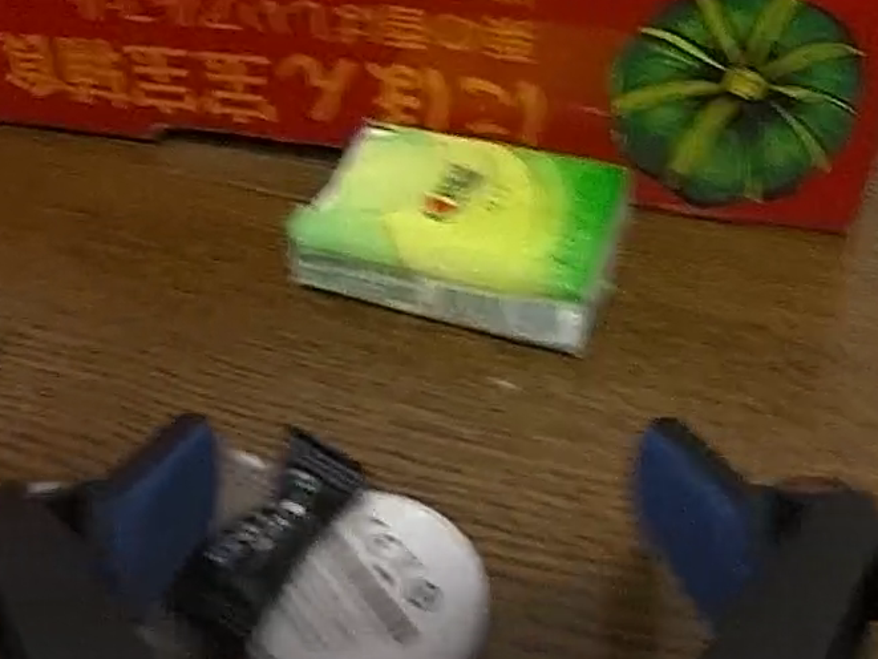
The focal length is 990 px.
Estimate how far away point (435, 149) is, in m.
0.232
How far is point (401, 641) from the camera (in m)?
0.134
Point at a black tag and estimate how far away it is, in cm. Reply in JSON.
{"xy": [274, 538], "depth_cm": 13.7}
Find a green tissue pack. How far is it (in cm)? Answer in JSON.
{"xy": [462, 231], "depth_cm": 20.8}
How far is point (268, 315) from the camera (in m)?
0.216
